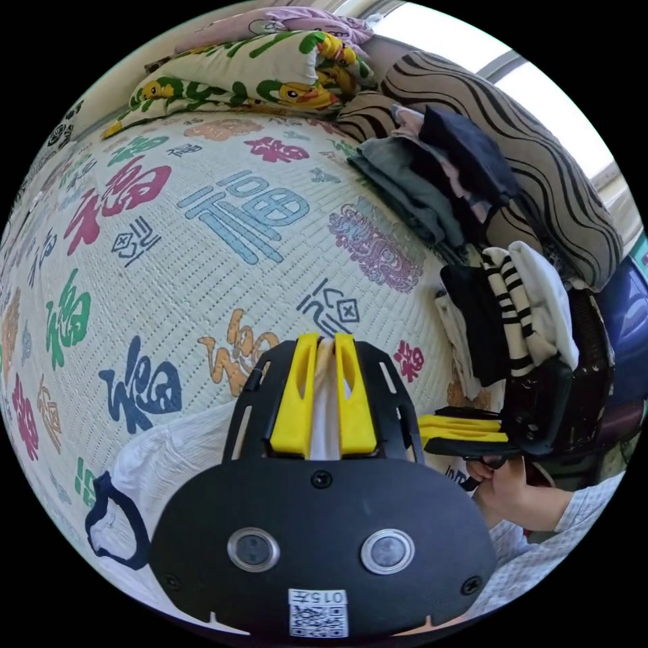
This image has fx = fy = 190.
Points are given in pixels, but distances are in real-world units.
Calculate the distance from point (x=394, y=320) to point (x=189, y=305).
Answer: 0.321 m
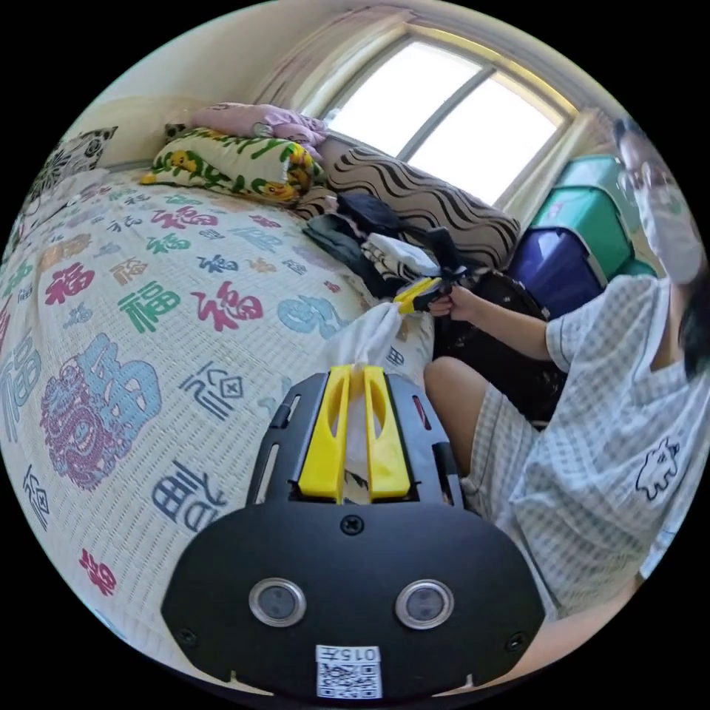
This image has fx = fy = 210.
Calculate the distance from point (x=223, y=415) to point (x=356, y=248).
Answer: 1.034 m
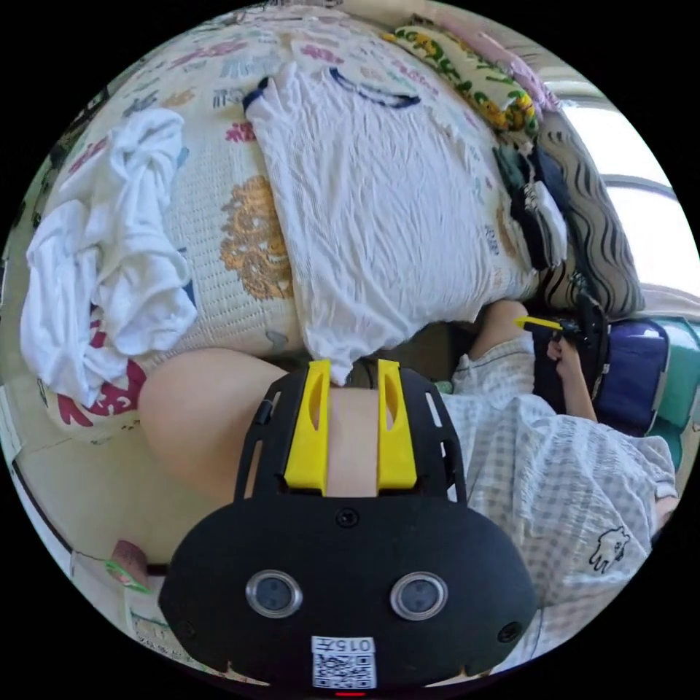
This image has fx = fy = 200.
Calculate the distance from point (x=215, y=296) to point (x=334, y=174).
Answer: 0.324 m
